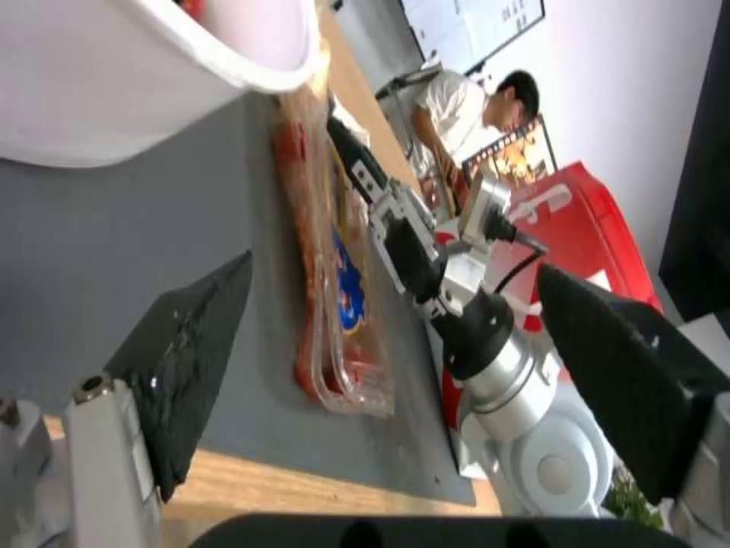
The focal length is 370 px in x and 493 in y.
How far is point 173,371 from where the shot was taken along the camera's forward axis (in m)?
0.082

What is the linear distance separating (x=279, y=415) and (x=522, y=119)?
2.187 meters

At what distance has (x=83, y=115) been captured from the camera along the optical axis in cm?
12.7

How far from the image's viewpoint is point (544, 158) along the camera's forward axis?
1585mm

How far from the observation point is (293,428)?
0.237 m

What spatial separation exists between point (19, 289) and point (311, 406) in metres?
0.170

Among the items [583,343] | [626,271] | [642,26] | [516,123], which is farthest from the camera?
[642,26]

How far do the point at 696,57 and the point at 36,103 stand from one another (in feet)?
14.961

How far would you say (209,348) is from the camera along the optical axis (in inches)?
3.90

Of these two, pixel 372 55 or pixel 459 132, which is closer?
pixel 459 132

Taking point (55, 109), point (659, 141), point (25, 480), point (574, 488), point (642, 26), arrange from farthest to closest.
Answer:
point (659, 141) > point (642, 26) > point (574, 488) > point (55, 109) > point (25, 480)

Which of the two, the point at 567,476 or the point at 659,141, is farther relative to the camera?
the point at 659,141

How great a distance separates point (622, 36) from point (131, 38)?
4.007 metres

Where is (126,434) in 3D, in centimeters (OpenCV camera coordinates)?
(-4.4, 2.2, 6.8)

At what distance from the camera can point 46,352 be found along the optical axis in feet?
0.425

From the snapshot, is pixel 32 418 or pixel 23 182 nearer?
pixel 32 418

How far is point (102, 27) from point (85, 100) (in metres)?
0.033

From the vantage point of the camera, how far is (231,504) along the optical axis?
0.181 metres

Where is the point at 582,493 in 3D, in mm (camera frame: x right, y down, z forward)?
(172, 129, 288)

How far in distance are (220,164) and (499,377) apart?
24.1 cm

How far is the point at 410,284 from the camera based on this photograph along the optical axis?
288 mm

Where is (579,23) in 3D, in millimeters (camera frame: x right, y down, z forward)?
(1763, -1541, 2998)

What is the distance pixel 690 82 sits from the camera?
3364 mm
